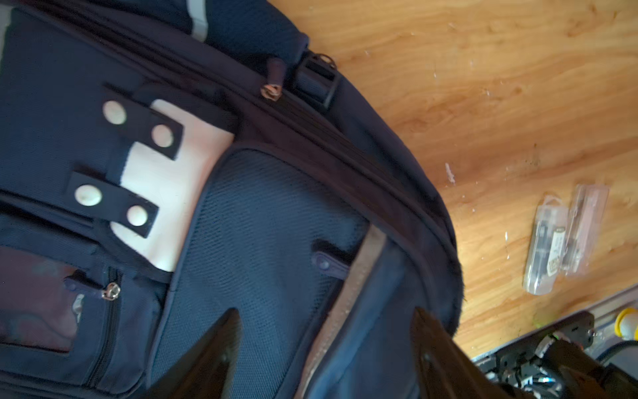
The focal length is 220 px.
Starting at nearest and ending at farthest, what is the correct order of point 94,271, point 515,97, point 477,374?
point 477,374 → point 94,271 → point 515,97

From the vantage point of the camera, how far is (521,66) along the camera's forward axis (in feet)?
0.955

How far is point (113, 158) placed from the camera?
0.147 metres

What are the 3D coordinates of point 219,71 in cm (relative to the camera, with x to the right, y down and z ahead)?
(-7.3, -8.0, 15.7)

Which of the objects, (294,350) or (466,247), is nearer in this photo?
(294,350)

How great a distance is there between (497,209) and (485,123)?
0.388 ft

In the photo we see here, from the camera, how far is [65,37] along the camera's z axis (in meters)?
0.140

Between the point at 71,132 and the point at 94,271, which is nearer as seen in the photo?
the point at 71,132

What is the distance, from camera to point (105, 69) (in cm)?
14.3

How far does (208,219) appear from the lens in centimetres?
14.3

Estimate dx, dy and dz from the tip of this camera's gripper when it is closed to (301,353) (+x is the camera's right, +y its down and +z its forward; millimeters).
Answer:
(-14, 54, 62)

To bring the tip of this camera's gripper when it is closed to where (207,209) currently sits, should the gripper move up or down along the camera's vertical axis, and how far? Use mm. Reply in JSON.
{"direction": "up", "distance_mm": 41}

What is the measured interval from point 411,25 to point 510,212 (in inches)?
11.11

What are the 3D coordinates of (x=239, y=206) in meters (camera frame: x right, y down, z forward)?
(-0.053, 0.008, 0.142)

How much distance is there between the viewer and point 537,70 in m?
0.297

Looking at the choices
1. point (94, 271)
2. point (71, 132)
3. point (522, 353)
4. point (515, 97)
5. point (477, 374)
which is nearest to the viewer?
point (477, 374)

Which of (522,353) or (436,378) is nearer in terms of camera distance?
(436,378)

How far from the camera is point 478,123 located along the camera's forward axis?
29.2cm

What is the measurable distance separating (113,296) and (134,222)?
71 millimetres

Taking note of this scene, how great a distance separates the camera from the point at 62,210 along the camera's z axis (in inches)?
5.97

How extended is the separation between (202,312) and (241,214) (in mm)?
76

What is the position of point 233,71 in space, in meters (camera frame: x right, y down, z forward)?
(-0.064, -0.081, 0.158)

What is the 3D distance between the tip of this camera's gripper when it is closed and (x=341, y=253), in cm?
5.5

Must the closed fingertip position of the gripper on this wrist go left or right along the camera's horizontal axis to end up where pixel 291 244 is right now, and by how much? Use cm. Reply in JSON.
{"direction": "left", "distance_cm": 2.0}

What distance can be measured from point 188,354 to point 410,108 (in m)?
0.286

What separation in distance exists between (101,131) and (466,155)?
368 mm

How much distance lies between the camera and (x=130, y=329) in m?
0.181
